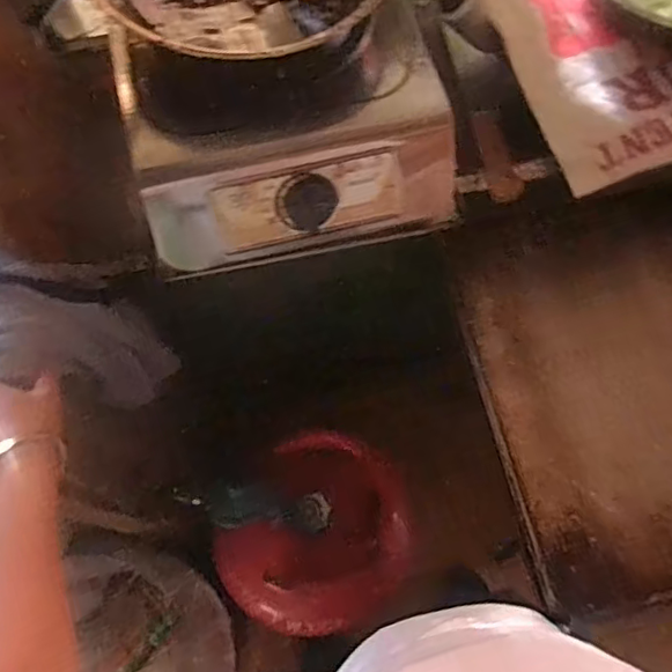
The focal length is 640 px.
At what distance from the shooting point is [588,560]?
2.121 feet

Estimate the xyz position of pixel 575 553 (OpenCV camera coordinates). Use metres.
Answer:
(0.241, 0.216, 0.651)

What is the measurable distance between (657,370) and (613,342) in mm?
56

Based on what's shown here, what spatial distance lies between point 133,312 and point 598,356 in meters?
0.576

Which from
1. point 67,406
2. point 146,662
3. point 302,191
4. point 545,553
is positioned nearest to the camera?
point 302,191

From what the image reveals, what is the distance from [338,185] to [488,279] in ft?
0.832

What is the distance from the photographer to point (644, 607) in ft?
2.077

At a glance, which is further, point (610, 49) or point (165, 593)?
point (165, 593)

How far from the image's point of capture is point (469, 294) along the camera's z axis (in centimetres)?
74.0

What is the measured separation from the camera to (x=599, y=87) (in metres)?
0.600

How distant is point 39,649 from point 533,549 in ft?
1.528

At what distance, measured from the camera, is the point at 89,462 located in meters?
0.822

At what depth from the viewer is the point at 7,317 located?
565 millimetres

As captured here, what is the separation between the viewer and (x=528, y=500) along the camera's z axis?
67.3 centimetres

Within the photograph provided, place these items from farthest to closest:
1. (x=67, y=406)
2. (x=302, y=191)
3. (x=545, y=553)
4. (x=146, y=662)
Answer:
(x=146, y=662) → (x=67, y=406) → (x=545, y=553) → (x=302, y=191)

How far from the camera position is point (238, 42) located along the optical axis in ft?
1.784

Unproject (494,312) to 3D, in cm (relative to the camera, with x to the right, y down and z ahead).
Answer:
(18.6, -2.9, 74.3)

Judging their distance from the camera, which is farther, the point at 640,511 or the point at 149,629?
the point at 149,629

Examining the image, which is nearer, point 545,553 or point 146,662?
point 545,553

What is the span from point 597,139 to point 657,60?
0.118 metres

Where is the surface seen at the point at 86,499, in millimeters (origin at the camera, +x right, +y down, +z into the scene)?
(-309, 200, 823)

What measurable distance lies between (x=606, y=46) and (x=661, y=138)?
11.5cm

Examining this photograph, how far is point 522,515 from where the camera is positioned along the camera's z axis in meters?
0.673
